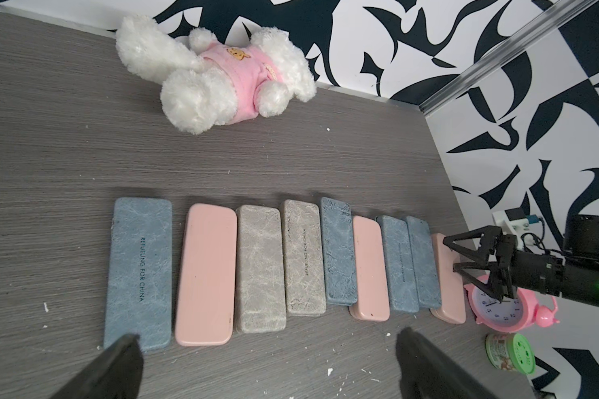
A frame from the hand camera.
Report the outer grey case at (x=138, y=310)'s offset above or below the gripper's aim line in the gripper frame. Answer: Down: 14.7 centimetres
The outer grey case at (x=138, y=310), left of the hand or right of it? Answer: Left
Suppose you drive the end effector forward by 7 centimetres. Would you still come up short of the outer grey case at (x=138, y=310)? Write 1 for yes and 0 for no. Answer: 1
